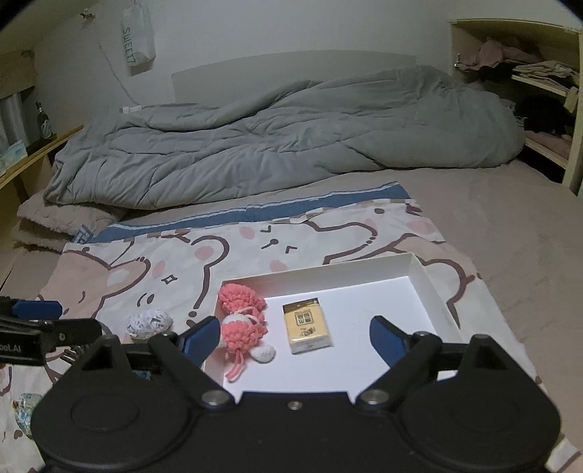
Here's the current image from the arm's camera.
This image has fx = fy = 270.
- Which of the two gets the smaller horizontal pixel coordinate, the small yellow packet located at [308, 325] or the white crumpled ball?
- the white crumpled ball
- Pushing the white crumpled ball rightward: does that bring it nearer the image centre?
- yes
